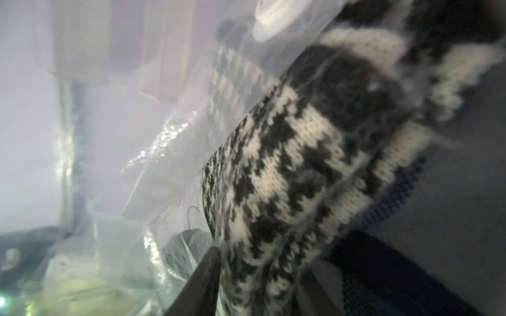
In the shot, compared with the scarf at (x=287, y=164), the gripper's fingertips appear lower.
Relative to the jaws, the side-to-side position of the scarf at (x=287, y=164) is 0.5 in to the right.
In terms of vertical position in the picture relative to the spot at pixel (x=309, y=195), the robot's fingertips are further down.
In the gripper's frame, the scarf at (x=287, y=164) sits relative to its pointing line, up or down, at 2.3 in up.
